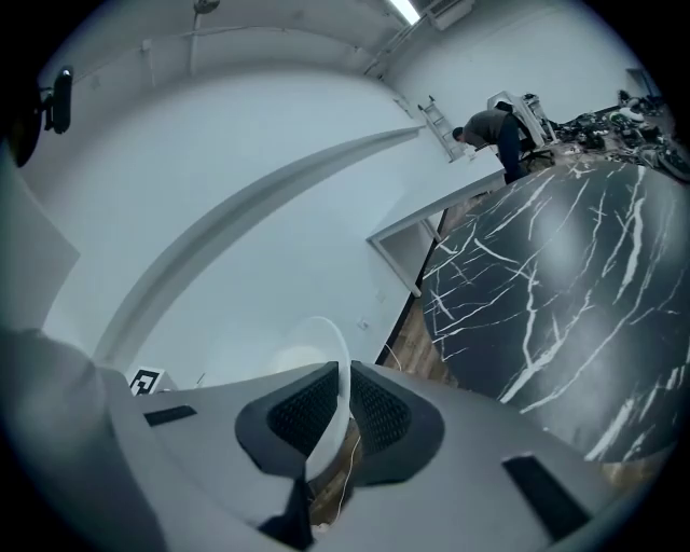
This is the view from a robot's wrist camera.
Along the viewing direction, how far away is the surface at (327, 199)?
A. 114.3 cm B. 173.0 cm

A

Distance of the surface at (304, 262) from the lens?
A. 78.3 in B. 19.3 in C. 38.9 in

C

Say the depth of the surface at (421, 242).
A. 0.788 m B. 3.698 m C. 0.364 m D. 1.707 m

D

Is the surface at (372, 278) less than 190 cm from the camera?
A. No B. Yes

B

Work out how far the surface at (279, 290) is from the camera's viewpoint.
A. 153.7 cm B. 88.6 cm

B

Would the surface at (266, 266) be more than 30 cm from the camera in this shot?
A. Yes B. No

A

